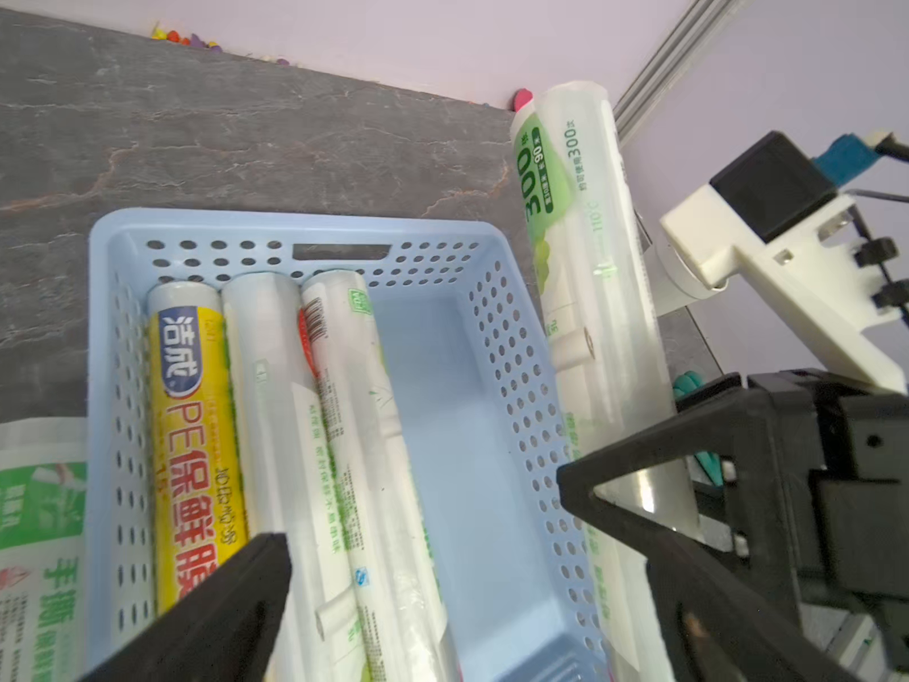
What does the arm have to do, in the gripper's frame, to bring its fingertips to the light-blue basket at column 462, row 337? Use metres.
You'd move 0.003 m right, 0.075 m down and 0.257 m forward.

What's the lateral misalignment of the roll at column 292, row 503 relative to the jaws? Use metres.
Something like 0.091 m left.

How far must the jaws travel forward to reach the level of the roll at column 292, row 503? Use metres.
Looks like 0.085 m.

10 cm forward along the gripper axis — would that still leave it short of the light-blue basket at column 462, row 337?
Yep

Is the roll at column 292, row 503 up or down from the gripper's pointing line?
For pointing at the roll at column 292, row 503, the required vertical shift in the gripper frame is down.

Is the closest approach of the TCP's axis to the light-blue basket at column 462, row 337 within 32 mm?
Nope

